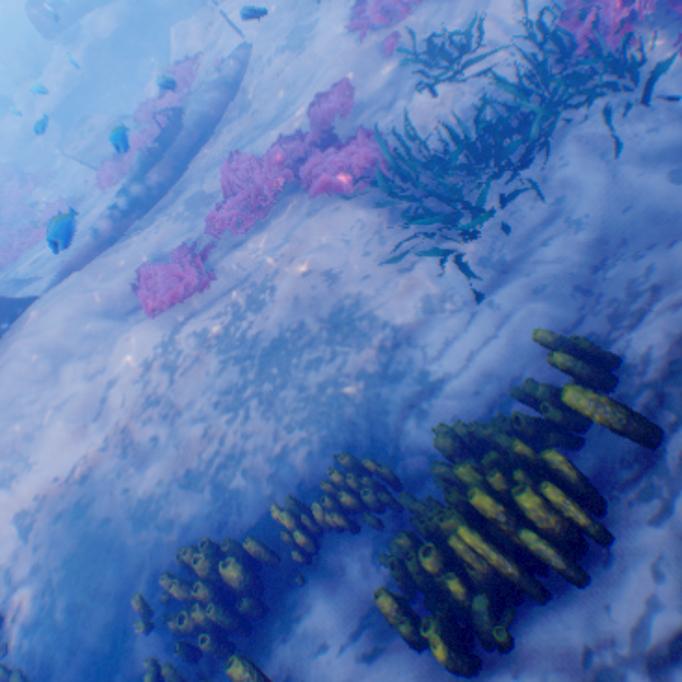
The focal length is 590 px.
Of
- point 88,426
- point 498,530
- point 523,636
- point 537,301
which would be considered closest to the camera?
point 523,636

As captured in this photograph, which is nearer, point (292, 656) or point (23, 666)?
point (292, 656)

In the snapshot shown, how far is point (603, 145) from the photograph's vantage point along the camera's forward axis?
7.73 metres

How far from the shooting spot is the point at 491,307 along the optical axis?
7470 millimetres

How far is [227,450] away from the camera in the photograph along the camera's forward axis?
8.00 m

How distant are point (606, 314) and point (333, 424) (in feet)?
10.8

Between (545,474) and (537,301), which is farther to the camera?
(537,301)

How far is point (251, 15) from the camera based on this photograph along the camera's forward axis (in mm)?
10555

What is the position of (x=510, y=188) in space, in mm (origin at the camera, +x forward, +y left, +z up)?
(8179, -2237, 2098)

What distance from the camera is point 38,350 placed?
10328 millimetres

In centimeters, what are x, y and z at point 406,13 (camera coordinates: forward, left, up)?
(1097, -127, 637)

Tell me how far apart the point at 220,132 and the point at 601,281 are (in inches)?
389

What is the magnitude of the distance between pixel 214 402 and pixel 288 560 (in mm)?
2466

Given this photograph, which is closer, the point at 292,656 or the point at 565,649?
the point at 565,649

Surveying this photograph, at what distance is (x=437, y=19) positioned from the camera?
34.4ft

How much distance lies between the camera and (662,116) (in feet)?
24.3

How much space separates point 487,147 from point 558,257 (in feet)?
6.41

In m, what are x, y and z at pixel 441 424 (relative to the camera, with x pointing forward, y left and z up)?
(6.16, -0.92, -0.75)

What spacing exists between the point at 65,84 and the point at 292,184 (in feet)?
64.0

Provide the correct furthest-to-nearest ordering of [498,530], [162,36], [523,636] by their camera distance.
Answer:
[162,36] > [498,530] > [523,636]

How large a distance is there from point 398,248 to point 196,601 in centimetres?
511

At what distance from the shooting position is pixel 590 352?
17.4 feet

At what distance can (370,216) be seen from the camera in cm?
928
